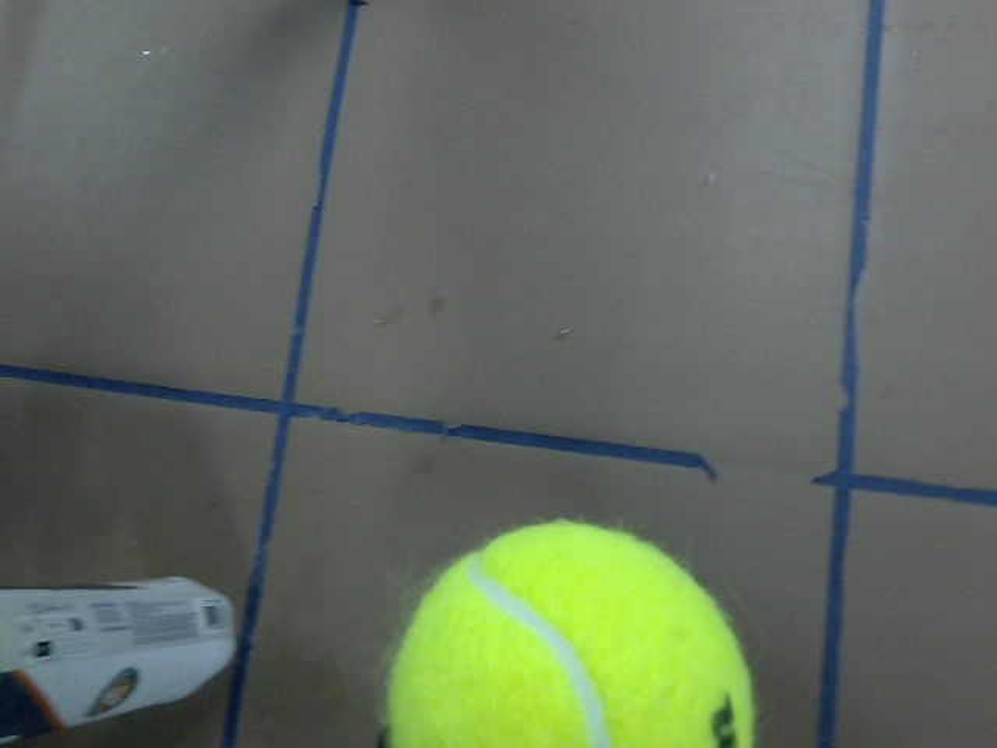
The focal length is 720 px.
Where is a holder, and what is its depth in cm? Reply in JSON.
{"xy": [109, 639], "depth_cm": 40.6}
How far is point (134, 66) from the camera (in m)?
0.633
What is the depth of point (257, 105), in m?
0.600
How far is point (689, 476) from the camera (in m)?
0.482
